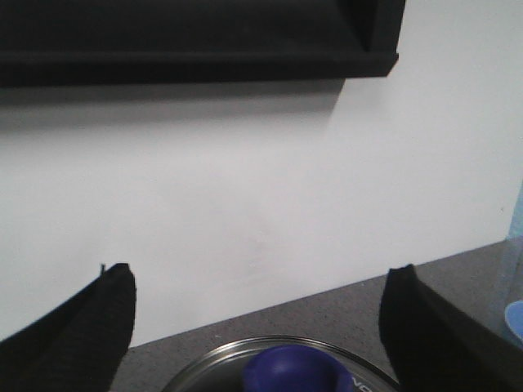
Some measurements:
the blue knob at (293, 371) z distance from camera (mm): 206
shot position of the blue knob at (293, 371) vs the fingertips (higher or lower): lower
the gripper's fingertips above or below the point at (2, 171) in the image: below
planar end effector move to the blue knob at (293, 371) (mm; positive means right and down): 17, 91
